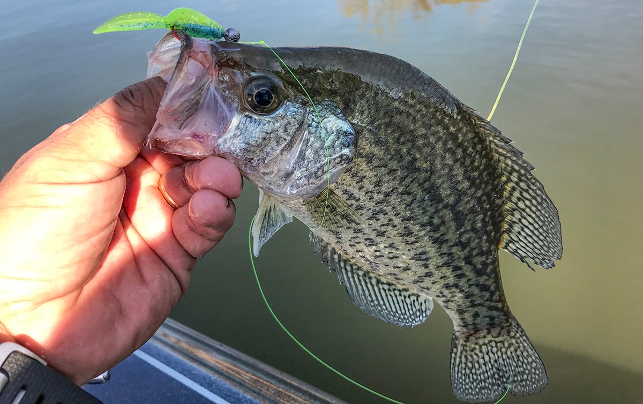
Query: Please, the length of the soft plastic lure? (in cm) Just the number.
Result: 6.1
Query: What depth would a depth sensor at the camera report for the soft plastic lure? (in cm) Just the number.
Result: 18.8
